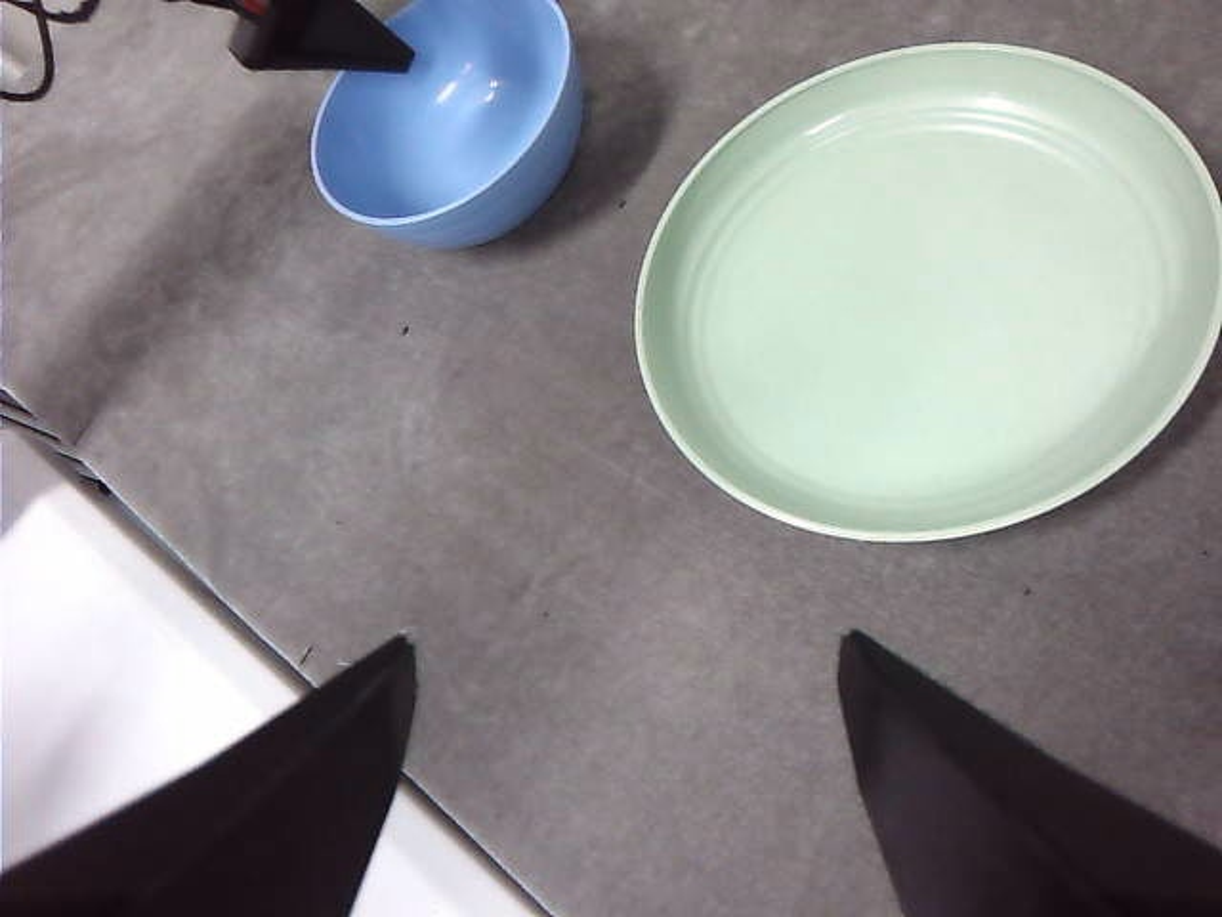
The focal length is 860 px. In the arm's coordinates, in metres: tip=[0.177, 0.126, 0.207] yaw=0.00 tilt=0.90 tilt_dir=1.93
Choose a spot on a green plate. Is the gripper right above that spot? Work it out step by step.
Green plate: pixel (927, 295)
Where the gripper would land: (859, 786)
Error right in the image ≈ 0.046 m
Error up in the image ≈ 0.174 m
Image right, in the arm's axes = (cos(yaw), sin(yaw)) = (cos(0.00), sin(0.00)) = (1.000, 0.000)
Image up, in the arm's axes = (-sin(yaw), cos(yaw)) = (0.000, 1.000)
Move = error right * image right + error up * image up = 0.046 * (1.000, 0.000) + 0.174 * (0.000, 1.000) = (0.046, 0.174) m
Goal = tip + move = (0.177, 0.126) + (0.046, 0.174) = (0.223, 0.300) m
Length of the move = sqrt(0.046^2 + 0.174^2) = 0.180 m
Lined up (within 0.02 m)? 0.180 >= 0.02, so no
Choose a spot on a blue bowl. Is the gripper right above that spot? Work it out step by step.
Blue bowl: pixel (440, 153)
Where the gripper would land: (859, 786)
Error right in the image ≈ -0.175 m
Error up in the image ≈ 0.312 m
Image right, in the arm's axes = (cos(yaw), sin(yaw)) = (cos(0.00), sin(0.00)) = (1.000, 0.000)
Image up, in the arm's axes = (-sin(yaw), cos(yaw)) = (0.000, 1.000)
Move = error right * image right + error up * image up = -0.175 * (1.000, 0.000) + 0.312 * (0.000, 1.000) = (-0.175, 0.312) m
Goal = tip + move = (0.177, 0.126) + (-0.175, 0.312) = (0.002, 0.438) m
Length of the move = sqrt((-0.175)^2 + 0.312^2) = 0.358 m
Lined up (within 0.02 m)? 0.358 >= 0.02, so no
